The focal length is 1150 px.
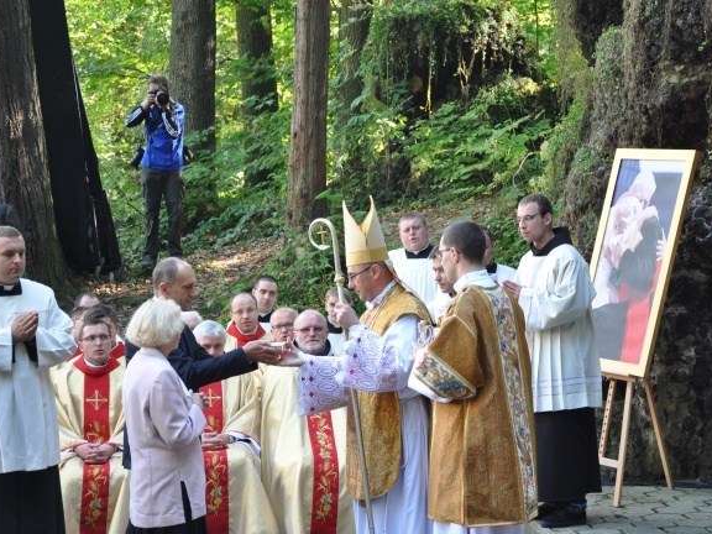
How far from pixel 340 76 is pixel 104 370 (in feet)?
31.6

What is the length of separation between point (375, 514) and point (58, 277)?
296 inches

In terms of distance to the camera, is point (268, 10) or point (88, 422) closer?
point (88, 422)

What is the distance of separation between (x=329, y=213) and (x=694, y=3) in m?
5.67

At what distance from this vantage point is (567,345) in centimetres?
773

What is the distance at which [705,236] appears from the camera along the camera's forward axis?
8798 millimetres

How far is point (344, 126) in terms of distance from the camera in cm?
1628

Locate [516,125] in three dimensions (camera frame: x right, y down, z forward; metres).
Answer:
(2.06, -1.82, 14.78)

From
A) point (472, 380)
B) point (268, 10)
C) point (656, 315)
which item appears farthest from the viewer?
point (268, 10)

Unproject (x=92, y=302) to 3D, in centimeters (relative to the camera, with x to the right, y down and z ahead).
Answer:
(-204, 27, 889)

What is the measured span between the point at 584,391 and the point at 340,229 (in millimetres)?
5996

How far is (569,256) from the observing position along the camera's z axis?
7.62 meters

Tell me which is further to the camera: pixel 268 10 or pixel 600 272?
pixel 268 10

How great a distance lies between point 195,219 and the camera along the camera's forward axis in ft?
58.9

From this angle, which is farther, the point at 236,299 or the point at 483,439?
the point at 236,299

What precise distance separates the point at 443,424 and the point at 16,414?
281cm

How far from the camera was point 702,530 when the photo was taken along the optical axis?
7259 millimetres

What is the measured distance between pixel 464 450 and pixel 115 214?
13.7m

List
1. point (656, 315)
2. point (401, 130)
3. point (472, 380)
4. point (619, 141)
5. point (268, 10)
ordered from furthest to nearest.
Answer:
point (268, 10) > point (401, 130) > point (619, 141) > point (656, 315) > point (472, 380)

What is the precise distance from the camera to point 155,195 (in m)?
14.3

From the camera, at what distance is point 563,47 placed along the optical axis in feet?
36.9

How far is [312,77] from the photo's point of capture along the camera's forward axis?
1300 centimetres

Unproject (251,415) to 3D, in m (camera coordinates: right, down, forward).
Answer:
(-0.76, 1.09, 8.41)
